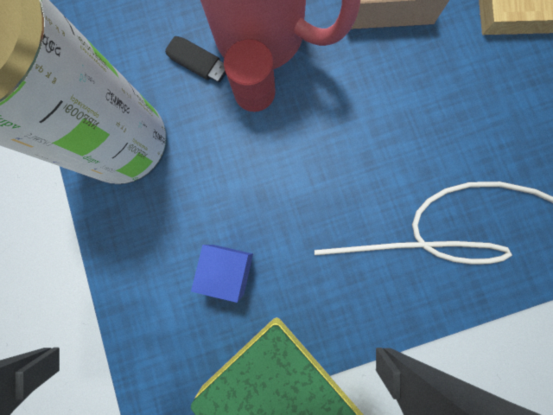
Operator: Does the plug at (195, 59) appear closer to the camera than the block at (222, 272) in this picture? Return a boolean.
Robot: false
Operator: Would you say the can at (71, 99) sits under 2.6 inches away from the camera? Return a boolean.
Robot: false
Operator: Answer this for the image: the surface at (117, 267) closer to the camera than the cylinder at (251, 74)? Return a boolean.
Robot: false
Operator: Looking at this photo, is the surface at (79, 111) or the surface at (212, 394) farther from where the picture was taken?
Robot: The surface at (212, 394), it's more distant.
